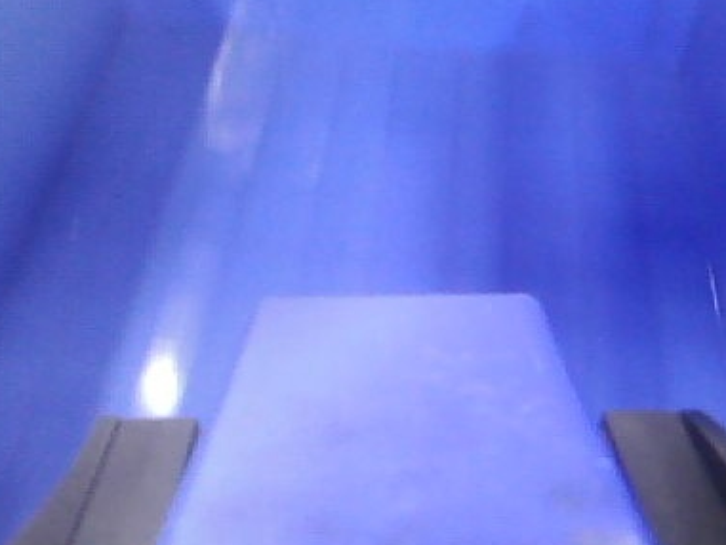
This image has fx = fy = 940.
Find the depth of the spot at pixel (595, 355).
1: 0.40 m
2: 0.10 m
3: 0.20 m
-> 1: 0.40 m
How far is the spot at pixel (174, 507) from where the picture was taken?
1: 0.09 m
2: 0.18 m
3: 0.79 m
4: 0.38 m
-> 1: 0.09 m
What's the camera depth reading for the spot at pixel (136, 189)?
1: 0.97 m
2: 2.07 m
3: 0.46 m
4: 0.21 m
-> 3: 0.46 m
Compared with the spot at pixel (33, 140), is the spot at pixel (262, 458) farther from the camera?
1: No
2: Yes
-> 1: No
